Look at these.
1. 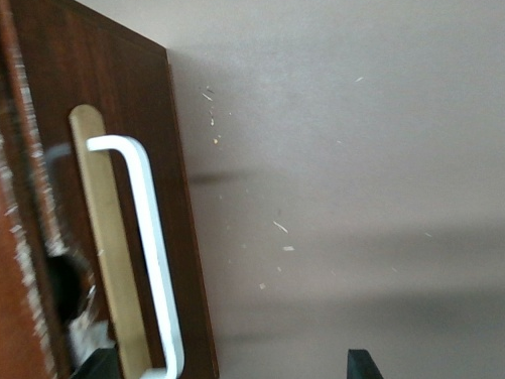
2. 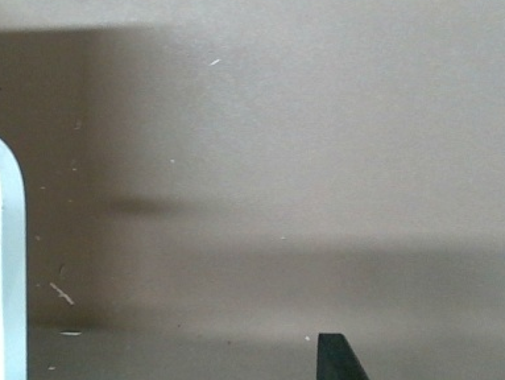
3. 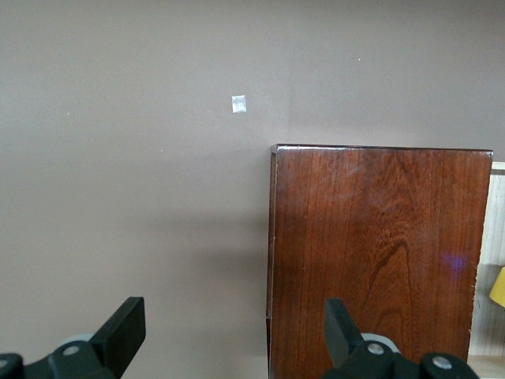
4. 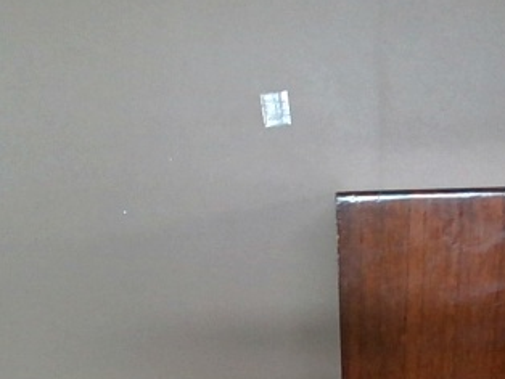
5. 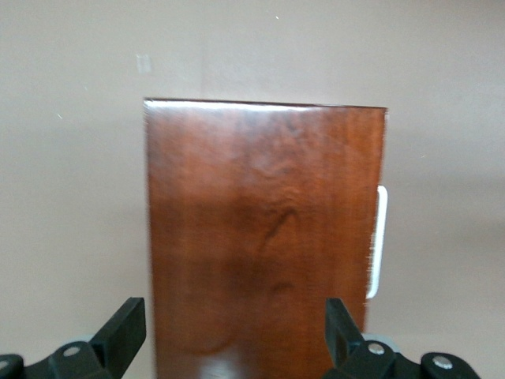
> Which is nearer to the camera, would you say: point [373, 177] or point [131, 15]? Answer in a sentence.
Between point [373, 177] and point [131, 15], the one more in the foreground is point [373, 177].
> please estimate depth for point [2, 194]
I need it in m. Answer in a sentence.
From the viewpoint of this photo, point [2, 194] is 0.511 metres away.
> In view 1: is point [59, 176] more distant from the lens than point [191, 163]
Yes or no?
no
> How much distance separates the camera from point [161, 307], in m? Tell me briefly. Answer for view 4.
The distance between the lens and point [161, 307] is 0.579 metres.
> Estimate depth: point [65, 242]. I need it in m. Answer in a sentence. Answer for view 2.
Seen from the camera, point [65, 242] lies at a depth of 0.274 metres.
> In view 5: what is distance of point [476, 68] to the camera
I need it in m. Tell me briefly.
The range from the camera to point [476, 68] is 0.531 metres.
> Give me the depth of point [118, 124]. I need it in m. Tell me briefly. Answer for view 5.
Looking through the camera, point [118, 124] is about 0.505 metres away.
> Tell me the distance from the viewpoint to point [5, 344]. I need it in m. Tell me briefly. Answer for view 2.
The depth at point [5, 344] is 0.118 metres.
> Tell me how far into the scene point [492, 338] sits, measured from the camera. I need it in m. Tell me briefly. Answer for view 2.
The camera sees point [492, 338] at a depth of 0.273 metres.
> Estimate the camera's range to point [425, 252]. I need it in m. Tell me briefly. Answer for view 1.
Point [425, 252] is at a depth of 0.346 metres.
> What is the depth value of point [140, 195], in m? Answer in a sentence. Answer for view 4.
From where the picture was taken, point [140, 195] is about 0.582 metres away.
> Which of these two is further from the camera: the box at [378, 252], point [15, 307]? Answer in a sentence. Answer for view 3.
Seen from the camera, of the box at [378, 252] and point [15, 307] the further one is point [15, 307].
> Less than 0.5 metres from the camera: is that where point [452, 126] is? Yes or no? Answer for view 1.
yes
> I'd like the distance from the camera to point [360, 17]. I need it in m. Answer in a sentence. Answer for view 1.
From where the picture was taken, point [360, 17] is about 0.338 metres away.
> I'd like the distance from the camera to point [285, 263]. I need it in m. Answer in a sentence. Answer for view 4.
Seen from the camera, point [285, 263] lies at a depth of 0.562 metres.
